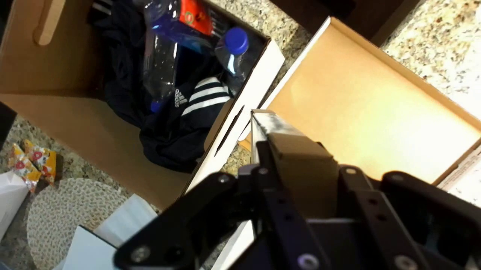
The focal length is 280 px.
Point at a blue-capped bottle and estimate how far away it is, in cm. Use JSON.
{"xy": [235, 47], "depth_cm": 34.8}
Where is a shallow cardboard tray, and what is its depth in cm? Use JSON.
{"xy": [357, 105], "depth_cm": 59.0}
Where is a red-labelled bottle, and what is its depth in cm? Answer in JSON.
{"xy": [195, 17], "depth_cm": 39.4}
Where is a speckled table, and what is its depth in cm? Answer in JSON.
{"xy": [432, 53], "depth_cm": 54.6}
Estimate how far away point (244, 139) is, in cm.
65.1
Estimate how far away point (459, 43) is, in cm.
53.3
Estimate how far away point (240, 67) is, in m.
0.39
